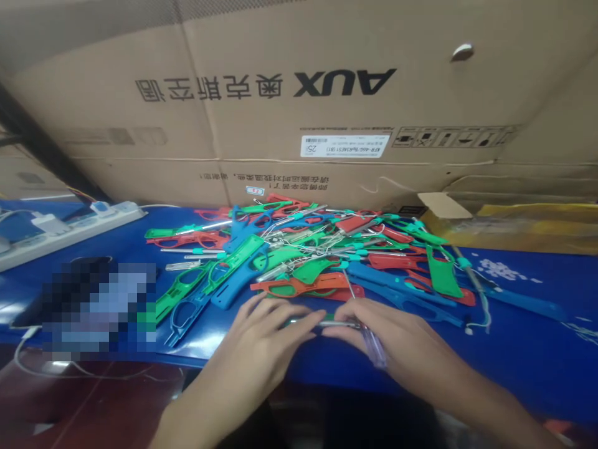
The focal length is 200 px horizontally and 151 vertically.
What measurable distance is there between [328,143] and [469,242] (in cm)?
37.1

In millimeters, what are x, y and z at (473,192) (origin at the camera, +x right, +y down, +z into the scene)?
(340, -85, 456)

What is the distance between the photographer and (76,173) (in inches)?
17.06

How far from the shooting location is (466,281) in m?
0.374

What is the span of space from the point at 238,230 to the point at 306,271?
0.168 m

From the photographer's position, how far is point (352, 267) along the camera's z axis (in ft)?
1.188

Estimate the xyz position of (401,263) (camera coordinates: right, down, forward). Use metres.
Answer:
(0.176, 0.091, 0.384)

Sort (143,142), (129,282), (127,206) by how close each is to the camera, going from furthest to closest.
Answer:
(127,206), (143,142), (129,282)

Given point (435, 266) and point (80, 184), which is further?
point (80, 184)

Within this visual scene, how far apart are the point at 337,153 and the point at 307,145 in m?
0.057

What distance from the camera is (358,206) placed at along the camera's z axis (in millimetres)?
502

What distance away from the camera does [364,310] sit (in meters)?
0.214

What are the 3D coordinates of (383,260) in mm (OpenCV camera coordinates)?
(146, 85, 379)

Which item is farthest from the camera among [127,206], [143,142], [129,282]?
[127,206]

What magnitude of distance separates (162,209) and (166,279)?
29.3cm

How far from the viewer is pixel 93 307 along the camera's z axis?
270 millimetres

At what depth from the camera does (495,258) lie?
0.439 m

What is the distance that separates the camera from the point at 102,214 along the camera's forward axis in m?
0.401

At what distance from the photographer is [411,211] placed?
514 millimetres

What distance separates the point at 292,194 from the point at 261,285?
0.273m

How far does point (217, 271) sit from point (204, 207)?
0.875 ft

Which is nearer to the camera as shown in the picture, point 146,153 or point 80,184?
point 146,153
